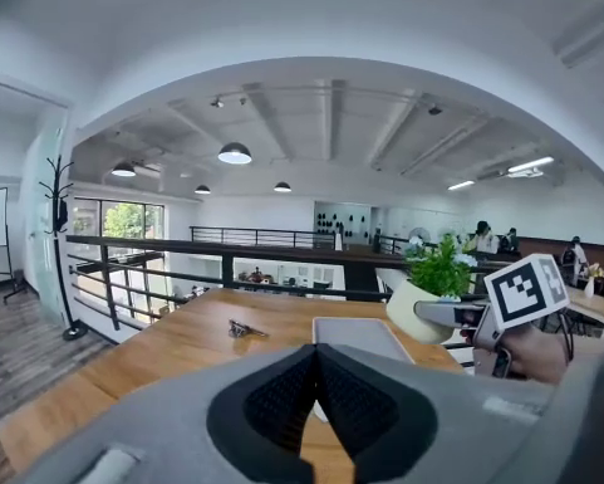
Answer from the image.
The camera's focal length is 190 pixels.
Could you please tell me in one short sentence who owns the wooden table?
I can't tell who owns the table from this photo.
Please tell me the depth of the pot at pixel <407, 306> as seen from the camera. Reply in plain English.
It's about 0.27 m away.
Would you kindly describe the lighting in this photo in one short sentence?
The indoor space is well lit, with daylight coming through a window and ceiling lights overhead.
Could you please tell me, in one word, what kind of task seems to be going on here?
Moving
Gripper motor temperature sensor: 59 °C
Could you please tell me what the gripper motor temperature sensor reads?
It reads 59 °C.
